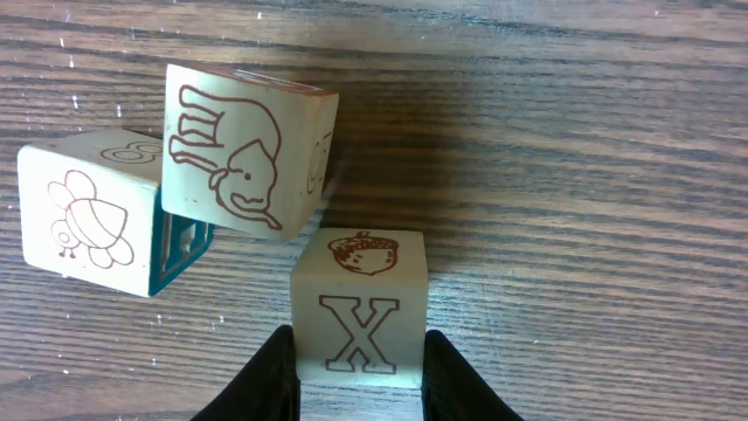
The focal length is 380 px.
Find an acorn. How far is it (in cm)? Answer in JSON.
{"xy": [365, 254], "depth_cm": 9.3}
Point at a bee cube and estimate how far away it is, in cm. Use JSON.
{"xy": [89, 216], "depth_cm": 8.2}
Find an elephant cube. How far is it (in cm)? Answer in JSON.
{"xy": [248, 152], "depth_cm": 7.4}
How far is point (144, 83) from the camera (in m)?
0.102
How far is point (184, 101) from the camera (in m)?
0.072
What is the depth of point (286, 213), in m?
0.078
